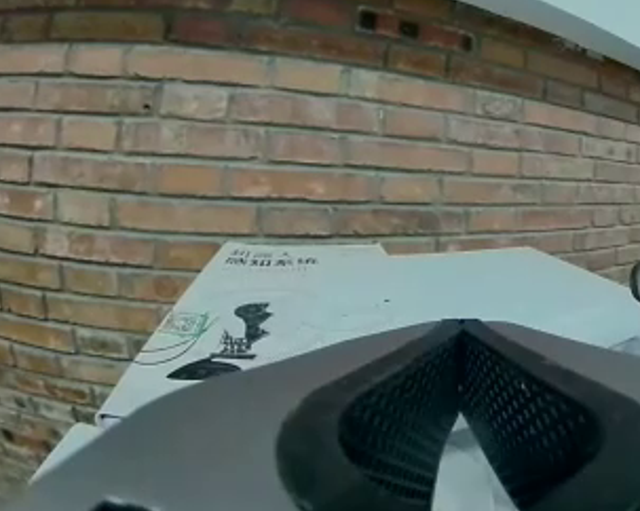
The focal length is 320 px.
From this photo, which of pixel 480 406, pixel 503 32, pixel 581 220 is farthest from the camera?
pixel 581 220

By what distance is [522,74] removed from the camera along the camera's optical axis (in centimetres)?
48.1

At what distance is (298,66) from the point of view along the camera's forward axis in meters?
0.481

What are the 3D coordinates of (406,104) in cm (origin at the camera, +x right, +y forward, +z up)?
(13.7, 50.1, 26.0)

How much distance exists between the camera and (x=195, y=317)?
240 millimetres

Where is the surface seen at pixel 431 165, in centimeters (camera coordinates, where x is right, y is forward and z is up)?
(19.4, 53.5, 15.8)

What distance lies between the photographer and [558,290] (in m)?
0.274

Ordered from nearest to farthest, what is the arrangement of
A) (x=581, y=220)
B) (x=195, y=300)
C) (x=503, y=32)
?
(x=195, y=300) → (x=503, y=32) → (x=581, y=220)

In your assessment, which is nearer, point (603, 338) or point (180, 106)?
point (603, 338)

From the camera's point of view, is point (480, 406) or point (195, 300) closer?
point (480, 406)

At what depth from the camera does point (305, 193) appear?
1.782 ft

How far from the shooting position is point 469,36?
18.08 inches

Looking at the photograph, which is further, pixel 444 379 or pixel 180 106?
pixel 180 106

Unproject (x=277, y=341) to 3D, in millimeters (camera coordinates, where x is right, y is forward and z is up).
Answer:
(-27, 216, -53)

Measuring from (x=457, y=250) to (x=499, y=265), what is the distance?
0.230 meters

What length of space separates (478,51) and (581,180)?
40.5 cm

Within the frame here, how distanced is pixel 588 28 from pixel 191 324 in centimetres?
72.7

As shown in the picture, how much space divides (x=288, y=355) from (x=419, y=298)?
0.131 m

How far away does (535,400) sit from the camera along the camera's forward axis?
6.9 cm

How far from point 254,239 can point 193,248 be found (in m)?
0.102

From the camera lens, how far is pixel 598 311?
0.725ft

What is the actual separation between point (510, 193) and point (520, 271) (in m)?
0.299

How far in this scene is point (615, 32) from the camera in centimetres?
32.1
